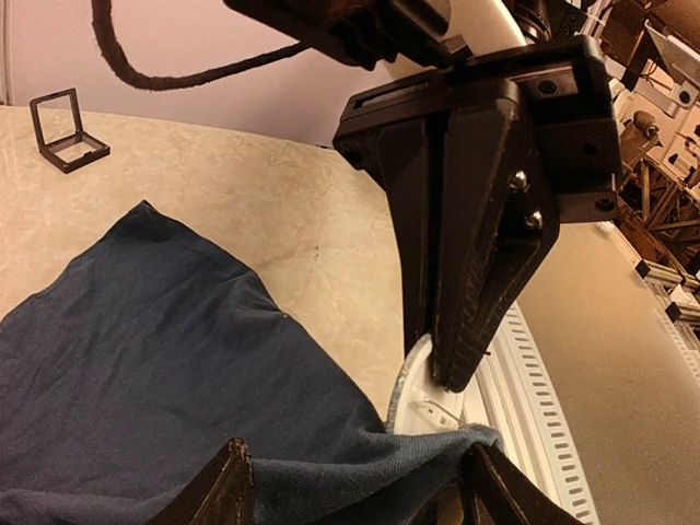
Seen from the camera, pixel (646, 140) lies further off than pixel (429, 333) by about 2.290 meters.
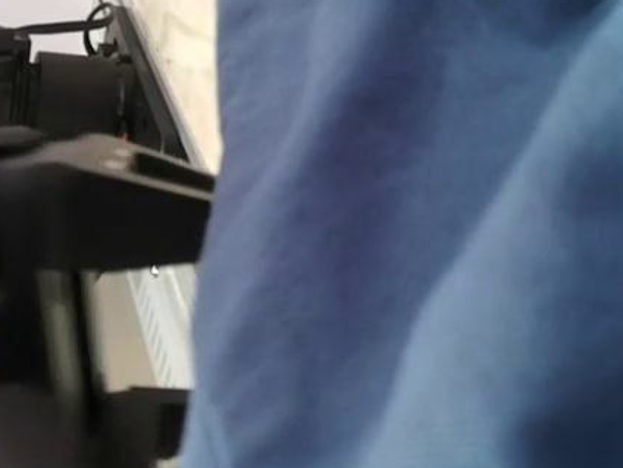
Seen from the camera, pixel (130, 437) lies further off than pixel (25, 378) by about 0.037 meters.
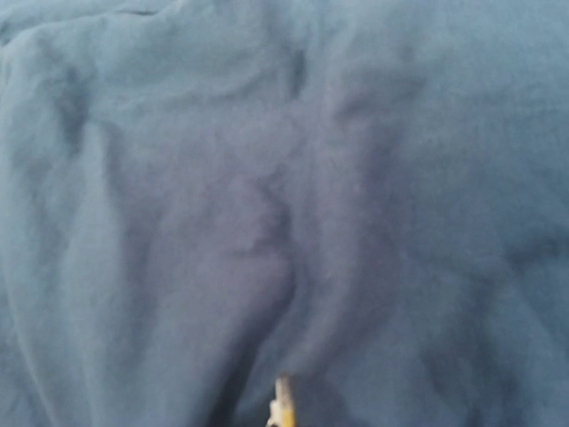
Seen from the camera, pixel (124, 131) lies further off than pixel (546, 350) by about 0.059 meters.
